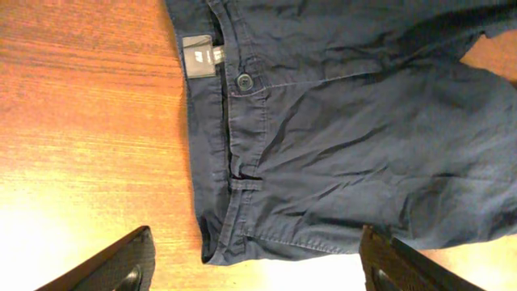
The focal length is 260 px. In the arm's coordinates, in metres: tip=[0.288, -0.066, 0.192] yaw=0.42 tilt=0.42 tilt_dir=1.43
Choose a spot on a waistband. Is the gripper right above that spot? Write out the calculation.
Waistband: at (212, 162)
Spot straight below the gripper: (216, 159)
Gap right in the image ≈ -0.005 m
Gap up in the image ≈ -0.002 m
Image right, in the arm's axes = (cos(yaw), sin(yaw)) = (cos(0.42), sin(0.42)) = (0.913, 0.408)
Image up, in the arm's axes = (-sin(yaw), cos(yaw)) = (-0.408, 0.913)
Move = gap right · image right + gap up · image up = -0.005 · (0.913, 0.408) + (-0.002) · (-0.408, 0.913) = (-0.004, -0.004) m
Target = tip + move = (0.288, -0.066) + (-0.004, -0.004) = (0.284, -0.070) m
Length of the move = √((-0.004)² + (-0.004)²) = 0.006 m
Lined up (within 0.02 m)? 0.006 < 0.02, so yes
